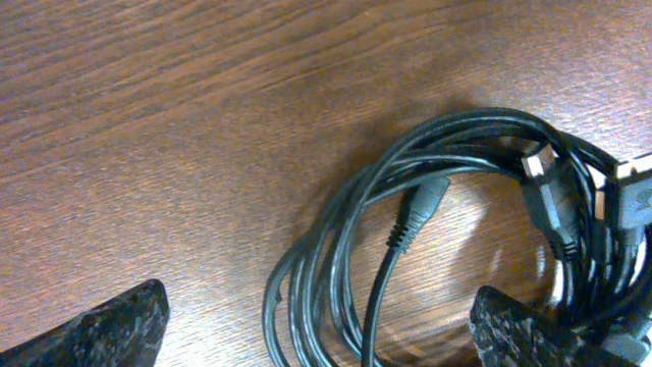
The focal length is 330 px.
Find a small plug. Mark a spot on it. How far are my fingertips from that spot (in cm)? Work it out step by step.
Where the fingertips would meet: at (324, 301), depth ≈ 9.5 cm
Small plug: at (422, 199), depth ≈ 14.3 cm
Forward = object depth - fingertip depth = 14.3 - 9.5 = 4.8 cm
Right of the fingertips ≈ 4.2 cm
Down from the fingertips ≈ -2.7 cm
Distance = sqrt(forward^2 + right^2 + down^2) = sqrt(4.8^2 + 4.2^2 + (-2.7)^2) = 6.9 cm
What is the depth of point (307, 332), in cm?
15.2
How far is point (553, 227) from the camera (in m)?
0.129
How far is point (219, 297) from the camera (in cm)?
16.2
